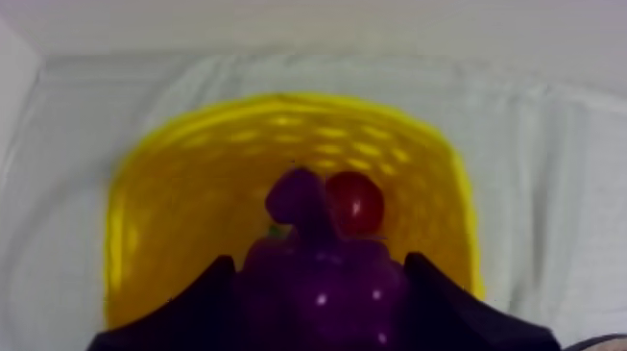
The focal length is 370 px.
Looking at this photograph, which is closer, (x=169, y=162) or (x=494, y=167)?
(x=169, y=162)

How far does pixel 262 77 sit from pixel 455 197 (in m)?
0.217

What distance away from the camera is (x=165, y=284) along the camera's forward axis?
23.3 centimetres

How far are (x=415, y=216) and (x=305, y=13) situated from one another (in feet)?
0.635

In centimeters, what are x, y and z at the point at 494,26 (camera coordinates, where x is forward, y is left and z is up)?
(28.3, -16.1, 13.2)

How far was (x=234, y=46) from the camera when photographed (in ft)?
1.116

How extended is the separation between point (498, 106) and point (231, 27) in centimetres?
26.5

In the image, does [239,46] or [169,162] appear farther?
[239,46]

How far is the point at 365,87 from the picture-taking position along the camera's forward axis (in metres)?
0.330

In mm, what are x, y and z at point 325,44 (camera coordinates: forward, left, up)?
(333, -11, 122)

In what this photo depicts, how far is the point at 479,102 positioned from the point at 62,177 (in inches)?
16.52

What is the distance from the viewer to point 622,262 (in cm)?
27.6

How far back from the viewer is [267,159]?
0.261 meters

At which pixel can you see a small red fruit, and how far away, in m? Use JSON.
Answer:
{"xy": [354, 204], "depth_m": 0.255}

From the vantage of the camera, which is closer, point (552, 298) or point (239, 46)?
point (552, 298)

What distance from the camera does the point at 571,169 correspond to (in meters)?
0.305

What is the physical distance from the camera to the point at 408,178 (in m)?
0.226

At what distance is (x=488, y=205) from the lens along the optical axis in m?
0.299
